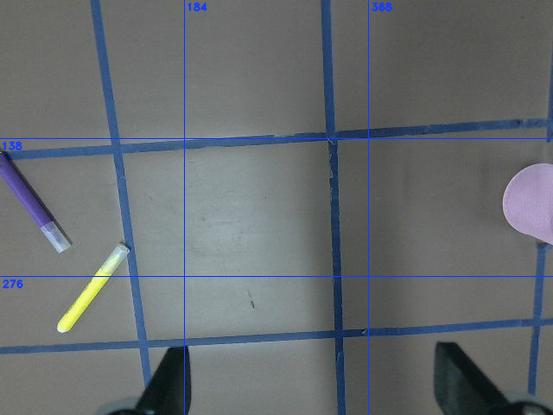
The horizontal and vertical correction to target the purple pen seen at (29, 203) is 29.6 cm left and 3.2 cm up.
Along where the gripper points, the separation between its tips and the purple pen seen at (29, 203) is 29.8 cm.
